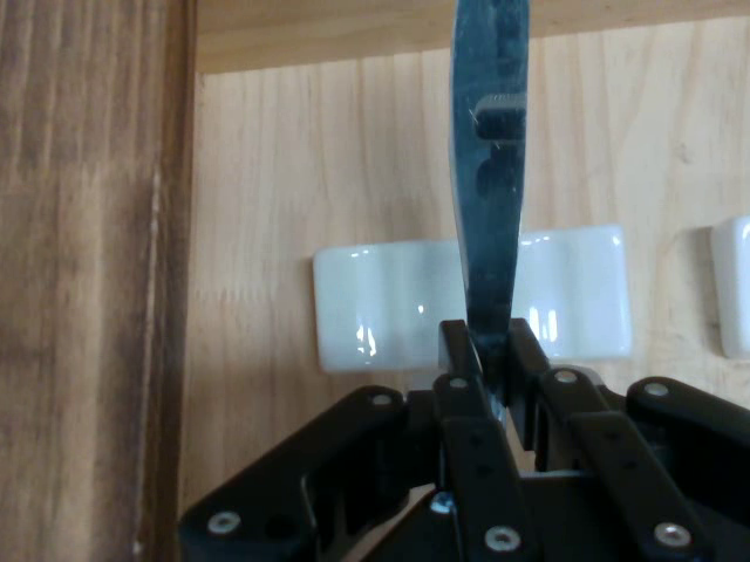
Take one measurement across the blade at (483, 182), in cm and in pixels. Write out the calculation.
Actual size ~ 1.7 cm
Edges: (452, 182), (523, 182)
Size in pixels = 523 - 452 = 71 px
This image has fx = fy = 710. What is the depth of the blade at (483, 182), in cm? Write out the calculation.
Depth = focal length * actual size / size in pixels = 710 * 1.7 / 71 = 17.0 cm
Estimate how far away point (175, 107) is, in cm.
17.0
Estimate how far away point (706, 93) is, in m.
0.250
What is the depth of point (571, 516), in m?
0.107
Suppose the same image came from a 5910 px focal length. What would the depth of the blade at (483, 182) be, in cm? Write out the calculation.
Depth = focal length * actual size / size in pixels = 5910 * 1.7 / 71 = 141.5 cm
